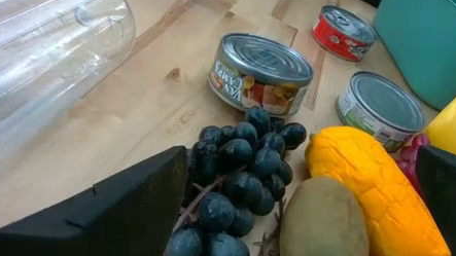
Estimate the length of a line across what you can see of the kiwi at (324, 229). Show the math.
Physical span ≈ 4.8 cm
Edges: (280, 229), (365, 229)
Span in pixels = 365 - 280 = 85 px
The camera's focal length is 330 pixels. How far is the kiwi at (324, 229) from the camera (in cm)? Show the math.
Distance from the camera = focal length × physical span / span in pixels = 330 × 4.8 / 85 = 18.6 cm
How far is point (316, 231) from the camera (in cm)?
17.3
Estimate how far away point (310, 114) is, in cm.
31.6
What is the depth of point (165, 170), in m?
0.089
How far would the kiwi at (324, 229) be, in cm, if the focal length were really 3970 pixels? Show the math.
Distance from the camera = focal length × physical span / span in pixels = 3970 × 4.8 / 85 = 224.2 cm
